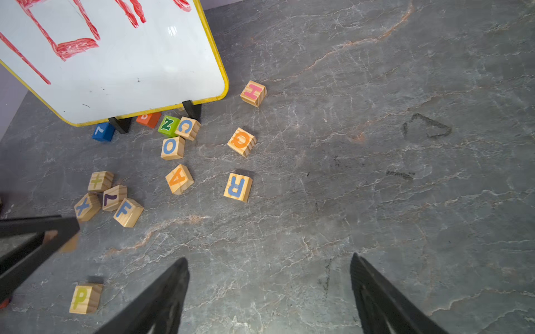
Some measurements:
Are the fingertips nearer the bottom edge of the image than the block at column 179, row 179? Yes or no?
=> Yes
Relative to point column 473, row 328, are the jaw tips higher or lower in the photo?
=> Higher
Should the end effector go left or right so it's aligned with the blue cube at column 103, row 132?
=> Left
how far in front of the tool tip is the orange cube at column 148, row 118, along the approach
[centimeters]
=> 25.5 centimeters
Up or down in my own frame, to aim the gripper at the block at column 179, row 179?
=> Down
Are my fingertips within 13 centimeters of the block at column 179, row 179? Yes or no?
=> No
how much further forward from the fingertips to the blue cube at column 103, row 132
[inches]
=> 10.2 inches
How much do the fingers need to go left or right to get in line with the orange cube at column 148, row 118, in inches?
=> 8.3 inches left
